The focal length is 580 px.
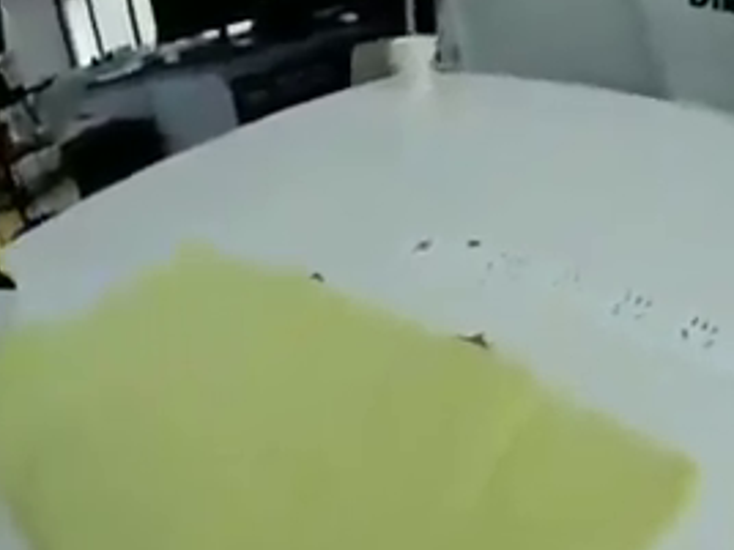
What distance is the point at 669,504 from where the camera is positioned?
7.33 inches

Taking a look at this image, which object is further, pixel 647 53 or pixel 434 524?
pixel 647 53

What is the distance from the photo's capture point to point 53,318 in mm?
400

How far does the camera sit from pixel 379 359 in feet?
0.93

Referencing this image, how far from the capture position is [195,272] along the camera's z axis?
0.41m

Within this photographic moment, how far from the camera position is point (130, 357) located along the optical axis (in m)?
0.32

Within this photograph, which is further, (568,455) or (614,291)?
(614,291)

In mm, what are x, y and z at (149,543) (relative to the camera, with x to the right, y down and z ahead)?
(-87, 100, 197)

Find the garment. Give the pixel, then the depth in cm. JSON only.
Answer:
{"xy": [297, 499], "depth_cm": 21.3}

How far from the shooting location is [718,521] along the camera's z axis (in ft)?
0.58

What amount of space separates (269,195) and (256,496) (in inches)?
14.02

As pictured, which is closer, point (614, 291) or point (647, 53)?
point (614, 291)

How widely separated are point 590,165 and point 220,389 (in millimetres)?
401

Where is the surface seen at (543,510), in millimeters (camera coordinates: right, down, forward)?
(65, 83, 191)

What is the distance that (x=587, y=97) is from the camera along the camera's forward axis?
0.77m

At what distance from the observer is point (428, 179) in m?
0.51

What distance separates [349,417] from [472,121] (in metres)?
0.51

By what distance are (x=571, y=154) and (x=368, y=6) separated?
2.33 m
